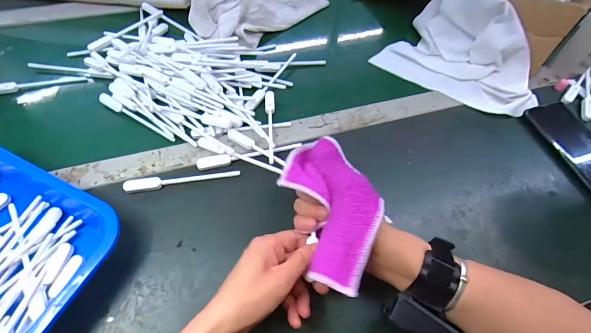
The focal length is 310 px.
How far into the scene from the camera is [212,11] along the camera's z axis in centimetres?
58.5

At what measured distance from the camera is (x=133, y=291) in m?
0.339

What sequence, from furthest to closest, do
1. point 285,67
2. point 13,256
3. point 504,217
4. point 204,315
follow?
point 285,67, point 504,217, point 13,256, point 204,315

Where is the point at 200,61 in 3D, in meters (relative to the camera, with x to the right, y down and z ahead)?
(-0.149, -0.164, 0.490)

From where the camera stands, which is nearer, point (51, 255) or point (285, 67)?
point (51, 255)

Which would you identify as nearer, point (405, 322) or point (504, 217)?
point (405, 322)

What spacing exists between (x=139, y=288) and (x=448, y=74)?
557 mm

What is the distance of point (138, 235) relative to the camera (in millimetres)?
371

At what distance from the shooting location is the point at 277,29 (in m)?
0.591

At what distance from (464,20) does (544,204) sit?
12.71 inches

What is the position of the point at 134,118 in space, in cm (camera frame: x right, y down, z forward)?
(-23.9, -7.1, 46.3)

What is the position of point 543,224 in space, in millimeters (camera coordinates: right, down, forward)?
(322, 75, 404)

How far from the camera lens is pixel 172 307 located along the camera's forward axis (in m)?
0.334

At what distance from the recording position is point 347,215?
0.308 m

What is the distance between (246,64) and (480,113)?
38.0 centimetres

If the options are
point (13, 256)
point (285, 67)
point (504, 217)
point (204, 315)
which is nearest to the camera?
point (204, 315)

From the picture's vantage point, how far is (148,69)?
0.489 metres

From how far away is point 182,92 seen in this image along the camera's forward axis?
0.472 m

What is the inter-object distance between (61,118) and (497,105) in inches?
26.84

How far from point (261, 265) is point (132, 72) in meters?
0.385

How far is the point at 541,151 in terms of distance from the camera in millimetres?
450

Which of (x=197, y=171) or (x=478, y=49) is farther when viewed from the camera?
(x=478, y=49)

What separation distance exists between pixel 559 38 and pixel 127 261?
2.297 feet
